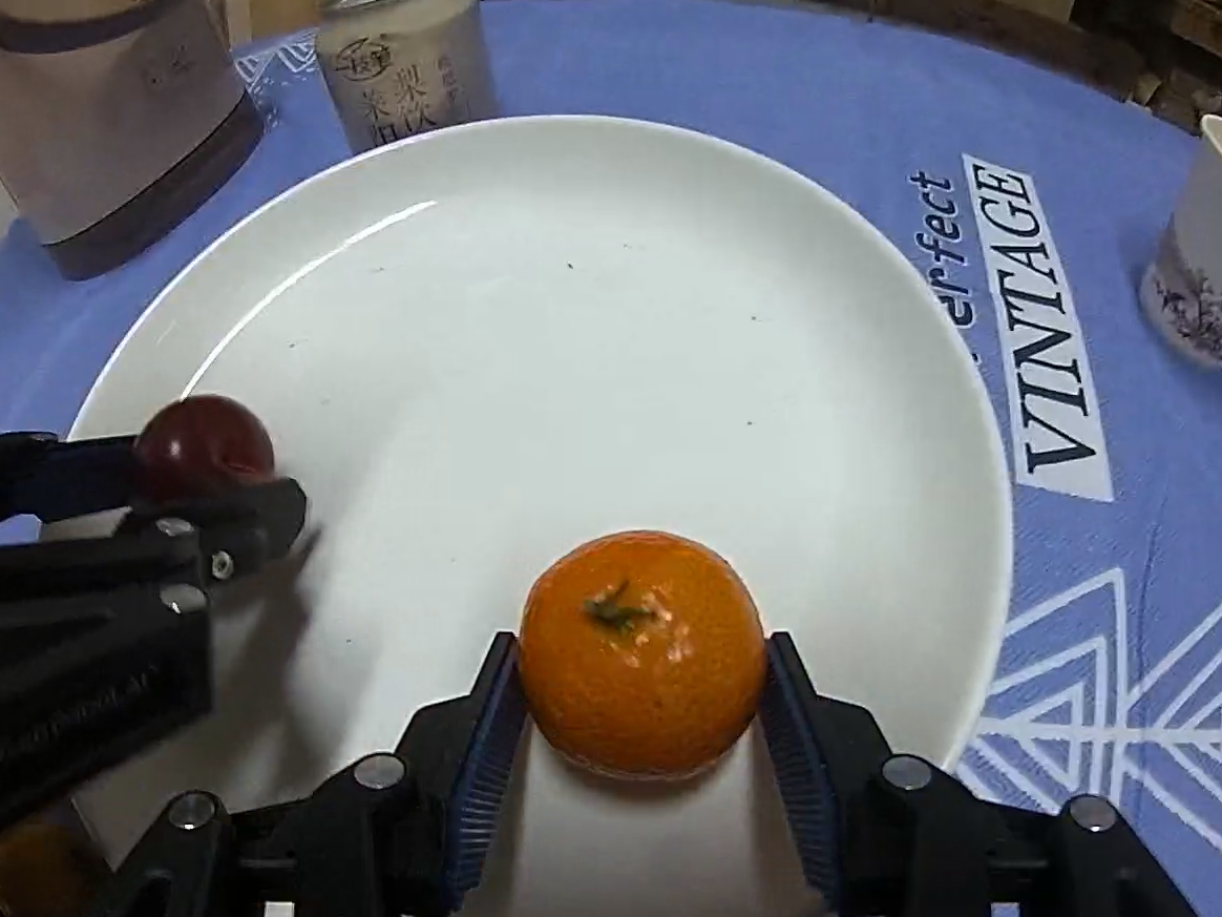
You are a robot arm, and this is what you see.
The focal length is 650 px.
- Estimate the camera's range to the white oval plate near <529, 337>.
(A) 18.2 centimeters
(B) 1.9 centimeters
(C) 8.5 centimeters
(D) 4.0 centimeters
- A
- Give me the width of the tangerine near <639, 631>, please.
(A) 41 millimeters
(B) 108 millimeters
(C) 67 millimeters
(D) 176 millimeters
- A
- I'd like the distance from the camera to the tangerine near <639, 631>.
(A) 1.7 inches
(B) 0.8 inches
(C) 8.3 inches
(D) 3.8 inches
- D
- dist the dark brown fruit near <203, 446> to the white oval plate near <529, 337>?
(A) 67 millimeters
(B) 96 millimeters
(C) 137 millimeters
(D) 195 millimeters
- B
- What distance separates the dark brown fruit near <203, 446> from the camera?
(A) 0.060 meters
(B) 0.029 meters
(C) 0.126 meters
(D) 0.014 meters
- C
